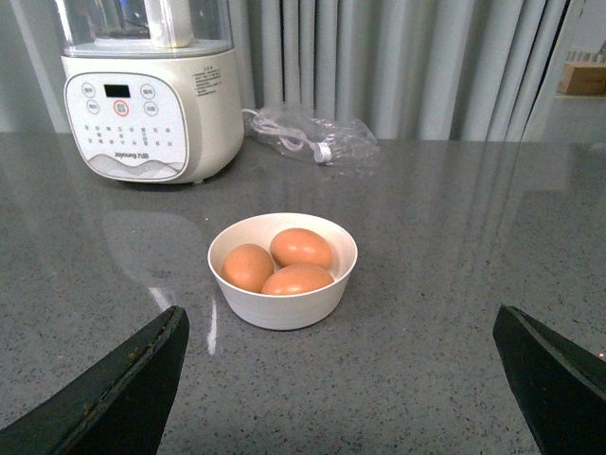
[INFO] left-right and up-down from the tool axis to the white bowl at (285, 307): Left 21mm, down 107mm.
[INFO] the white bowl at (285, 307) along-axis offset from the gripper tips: 126mm.
